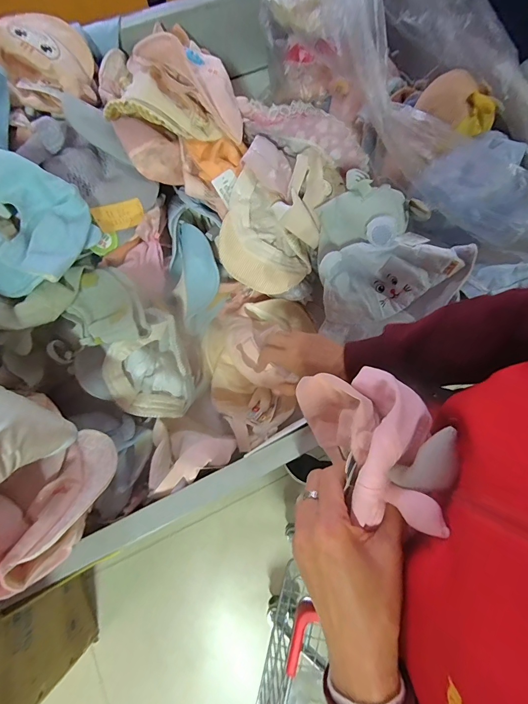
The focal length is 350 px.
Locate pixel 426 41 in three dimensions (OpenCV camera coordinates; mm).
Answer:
(297, -568, 621)

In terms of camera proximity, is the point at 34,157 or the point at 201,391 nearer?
the point at 34,157

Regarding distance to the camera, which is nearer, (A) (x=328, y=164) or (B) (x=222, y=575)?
(A) (x=328, y=164)

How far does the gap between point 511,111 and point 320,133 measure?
31.8cm

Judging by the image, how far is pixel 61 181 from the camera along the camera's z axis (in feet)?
1.39

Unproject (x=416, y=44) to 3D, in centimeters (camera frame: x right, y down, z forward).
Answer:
(28.5, -57.2, 63.3)

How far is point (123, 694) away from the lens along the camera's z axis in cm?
112.8

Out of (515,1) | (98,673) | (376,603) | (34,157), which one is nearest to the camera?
(376,603)

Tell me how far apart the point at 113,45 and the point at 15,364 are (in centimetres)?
60.0

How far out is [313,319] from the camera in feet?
2.00

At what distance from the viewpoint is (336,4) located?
44.0 cm

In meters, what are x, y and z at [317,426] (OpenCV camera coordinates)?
(0.054, 0.075, 0.351)

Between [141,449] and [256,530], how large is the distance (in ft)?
2.59

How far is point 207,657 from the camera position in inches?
45.45

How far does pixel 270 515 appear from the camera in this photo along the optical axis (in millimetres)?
1163

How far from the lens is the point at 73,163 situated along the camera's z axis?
1.502 feet

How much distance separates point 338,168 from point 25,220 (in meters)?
0.49

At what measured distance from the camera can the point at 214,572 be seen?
1.17 meters

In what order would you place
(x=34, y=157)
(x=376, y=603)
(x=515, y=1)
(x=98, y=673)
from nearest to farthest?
(x=376, y=603) → (x=34, y=157) → (x=515, y=1) → (x=98, y=673)

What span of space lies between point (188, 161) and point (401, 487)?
489 millimetres

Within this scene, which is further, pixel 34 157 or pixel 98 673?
pixel 98 673

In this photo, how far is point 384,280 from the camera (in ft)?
1.74

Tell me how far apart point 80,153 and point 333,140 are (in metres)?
0.38
